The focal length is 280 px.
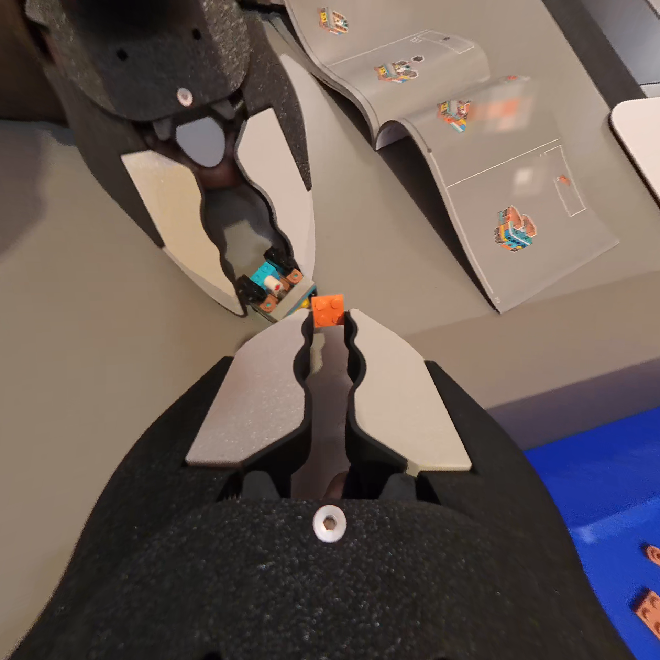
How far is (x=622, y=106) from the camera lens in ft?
0.85

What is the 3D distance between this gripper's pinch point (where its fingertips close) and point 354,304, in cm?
5.6

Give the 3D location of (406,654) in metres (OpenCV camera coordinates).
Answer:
(0.010, 0.044, 0.037)

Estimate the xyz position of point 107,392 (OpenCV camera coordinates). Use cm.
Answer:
(-13.7, 3.8, 17.1)

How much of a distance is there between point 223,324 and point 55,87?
12.6 centimetres

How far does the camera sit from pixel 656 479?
0.326ft

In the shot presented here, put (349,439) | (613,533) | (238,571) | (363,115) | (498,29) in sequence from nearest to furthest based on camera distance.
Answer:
(238,571) → (349,439) → (613,533) → (363,115) → (498,29)

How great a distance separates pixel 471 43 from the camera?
0.24m

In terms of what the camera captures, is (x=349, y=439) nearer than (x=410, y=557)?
No

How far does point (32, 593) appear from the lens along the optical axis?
5.59 inches

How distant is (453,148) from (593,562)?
27.1 cm

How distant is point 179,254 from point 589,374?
10.70 inches

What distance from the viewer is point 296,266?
0.17 m

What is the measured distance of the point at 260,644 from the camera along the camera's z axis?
38 millimetres

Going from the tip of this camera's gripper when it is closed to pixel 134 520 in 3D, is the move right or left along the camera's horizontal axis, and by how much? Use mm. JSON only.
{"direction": "left", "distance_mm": 37}

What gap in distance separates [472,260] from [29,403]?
0.986ft

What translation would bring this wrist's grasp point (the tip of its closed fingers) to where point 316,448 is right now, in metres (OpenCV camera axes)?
(-0.008, 0.080, 0.025)

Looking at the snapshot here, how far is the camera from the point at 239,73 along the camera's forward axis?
0.404 ft

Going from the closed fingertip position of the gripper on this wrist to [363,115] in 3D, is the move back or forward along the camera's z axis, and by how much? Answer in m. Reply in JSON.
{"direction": "forward", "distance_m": 0.100}

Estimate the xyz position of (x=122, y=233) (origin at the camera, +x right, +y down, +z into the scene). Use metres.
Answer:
(-0.150, -0.070, 0.200)

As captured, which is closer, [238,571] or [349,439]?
[238,571]

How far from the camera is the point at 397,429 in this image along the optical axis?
72mm

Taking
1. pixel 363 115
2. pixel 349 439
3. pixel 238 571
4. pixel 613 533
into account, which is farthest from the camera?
pixel 363 115

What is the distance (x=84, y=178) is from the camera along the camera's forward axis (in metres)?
0.21

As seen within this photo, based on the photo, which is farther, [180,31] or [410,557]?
[180,31]

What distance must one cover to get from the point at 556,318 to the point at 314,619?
0.782ft

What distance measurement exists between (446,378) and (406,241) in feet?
0.50
